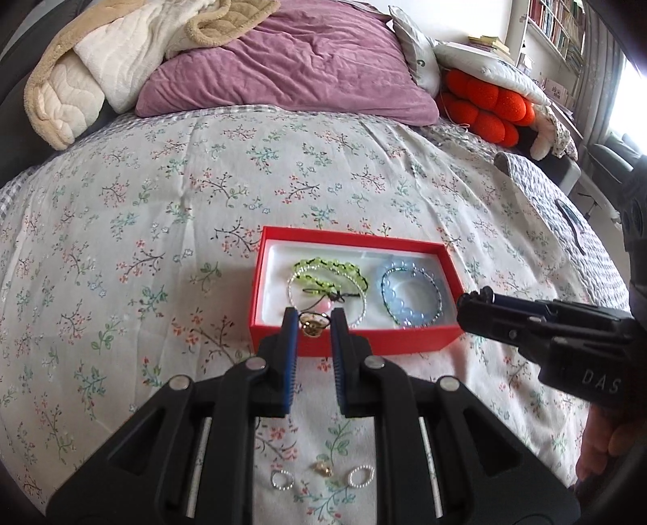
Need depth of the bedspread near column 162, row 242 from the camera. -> 0.235 meters or so.
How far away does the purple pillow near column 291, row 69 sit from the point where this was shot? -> It's roughly 0.464 meters from the lens.
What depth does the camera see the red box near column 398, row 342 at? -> 0.175 meters or so.
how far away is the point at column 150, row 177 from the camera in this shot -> The point at column 150, row 177 sits about 0.278 meters away.
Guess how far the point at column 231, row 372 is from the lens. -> It's 0.073 meters away.
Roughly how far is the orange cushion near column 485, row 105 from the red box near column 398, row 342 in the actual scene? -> It comes to 0.851 meters.
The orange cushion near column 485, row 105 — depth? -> Roughly 0.565 meters.
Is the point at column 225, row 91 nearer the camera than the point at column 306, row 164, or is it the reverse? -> The closer one is the point at column 306, row 164.
